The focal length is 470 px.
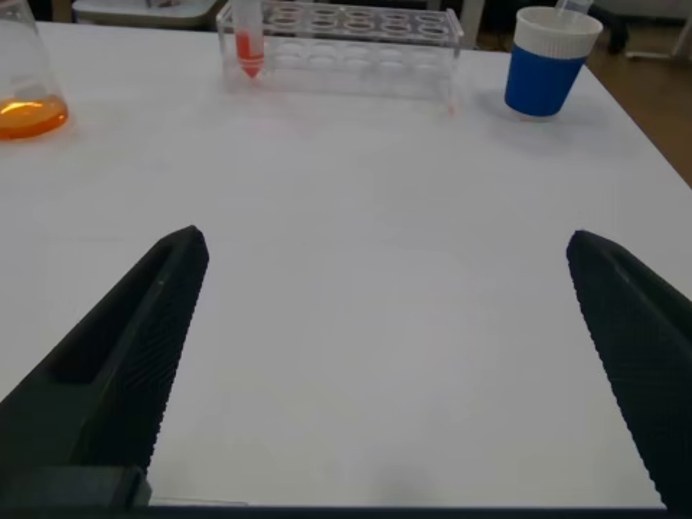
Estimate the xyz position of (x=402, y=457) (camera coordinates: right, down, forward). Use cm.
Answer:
(2.8, 9.7, 22.6)

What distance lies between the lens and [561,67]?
43.5cm

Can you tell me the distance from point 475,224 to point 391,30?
225 mm

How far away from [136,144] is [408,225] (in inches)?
10.03

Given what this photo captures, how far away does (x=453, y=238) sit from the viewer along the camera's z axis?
1.131 ft

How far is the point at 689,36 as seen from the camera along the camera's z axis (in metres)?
2.569

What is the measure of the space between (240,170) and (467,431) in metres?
0.273

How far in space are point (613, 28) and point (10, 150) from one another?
3.131 metres

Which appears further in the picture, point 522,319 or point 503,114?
point 503,114

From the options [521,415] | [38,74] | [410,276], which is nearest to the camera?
[521,415]

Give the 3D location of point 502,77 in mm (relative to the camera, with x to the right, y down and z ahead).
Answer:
(191, -222, 566)

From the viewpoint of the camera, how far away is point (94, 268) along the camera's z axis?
307 mm

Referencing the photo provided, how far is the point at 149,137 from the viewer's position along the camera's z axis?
0.428 meters

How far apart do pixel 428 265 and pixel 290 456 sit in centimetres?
15.7

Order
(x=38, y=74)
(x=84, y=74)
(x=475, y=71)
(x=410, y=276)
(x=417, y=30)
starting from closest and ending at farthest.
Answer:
(x=410, y=276)
(x=38, y=74)
(x=417, y=30)
(x=84, y=74)
(x=475, y=71)

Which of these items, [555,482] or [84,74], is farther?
[84,74]

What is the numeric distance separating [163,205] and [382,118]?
233 mm

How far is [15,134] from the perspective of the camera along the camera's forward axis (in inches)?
16.16

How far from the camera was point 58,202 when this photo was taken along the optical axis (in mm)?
355

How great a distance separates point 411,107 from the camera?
49.4cm

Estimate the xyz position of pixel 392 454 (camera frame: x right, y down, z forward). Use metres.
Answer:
(0.023, 0.095, 0.227)

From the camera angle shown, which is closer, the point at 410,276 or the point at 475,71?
the point at 410,276

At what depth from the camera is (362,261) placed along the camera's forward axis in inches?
12.70
